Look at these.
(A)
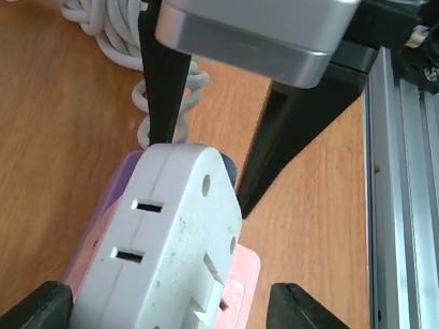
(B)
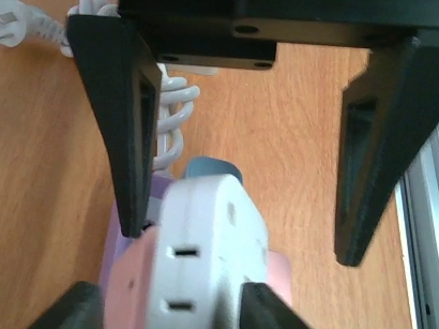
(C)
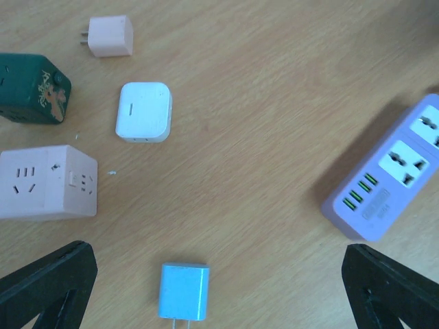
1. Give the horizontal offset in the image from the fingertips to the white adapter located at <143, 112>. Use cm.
From here, 8.2 centimetres left.
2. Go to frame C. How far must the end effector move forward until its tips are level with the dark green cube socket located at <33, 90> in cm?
18.3 centimetres ahead.
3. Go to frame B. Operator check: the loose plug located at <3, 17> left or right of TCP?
Left, no doubt.
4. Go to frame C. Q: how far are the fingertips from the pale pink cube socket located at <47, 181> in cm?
The pale pink cube socket located at <47, 181> is 19.1 centimetres away.
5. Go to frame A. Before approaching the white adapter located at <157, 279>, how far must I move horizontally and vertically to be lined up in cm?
Shift 0.3 centimetres left and 0.7 centimetres up.
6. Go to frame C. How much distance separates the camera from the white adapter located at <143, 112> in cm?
It's about 28.2 centimetres away.
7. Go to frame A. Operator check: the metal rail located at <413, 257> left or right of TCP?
For the metal rail located at <413, 257>, it's right.
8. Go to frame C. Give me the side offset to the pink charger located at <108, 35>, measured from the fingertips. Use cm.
About 12.6 centimetres left.
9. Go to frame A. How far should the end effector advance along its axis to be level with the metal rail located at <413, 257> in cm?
Estimated 17.9 centimetres.
